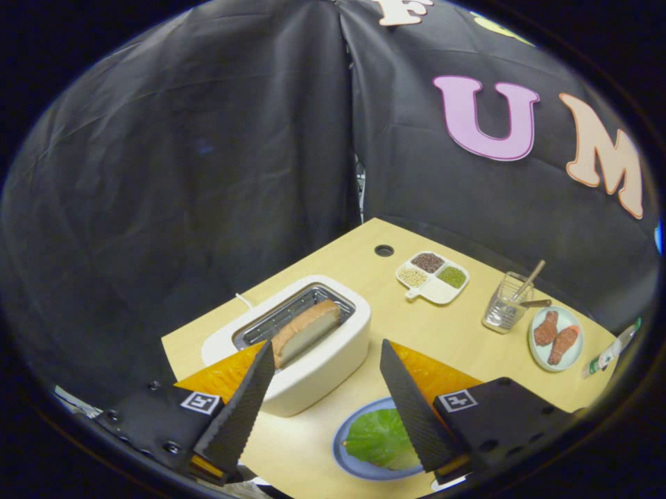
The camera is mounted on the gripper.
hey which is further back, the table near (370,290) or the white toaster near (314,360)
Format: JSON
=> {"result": "table"}
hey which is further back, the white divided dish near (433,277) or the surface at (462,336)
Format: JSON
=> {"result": "white divided dish near (433,277)"}
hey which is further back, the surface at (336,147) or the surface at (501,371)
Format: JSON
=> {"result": "surface at (336,147)"}
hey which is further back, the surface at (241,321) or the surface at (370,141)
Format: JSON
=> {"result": "surface at (370,141)"}
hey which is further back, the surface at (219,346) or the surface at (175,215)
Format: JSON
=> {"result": "surface at (175,215)"}
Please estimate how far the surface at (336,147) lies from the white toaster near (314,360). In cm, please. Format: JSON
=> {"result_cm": 73.2}
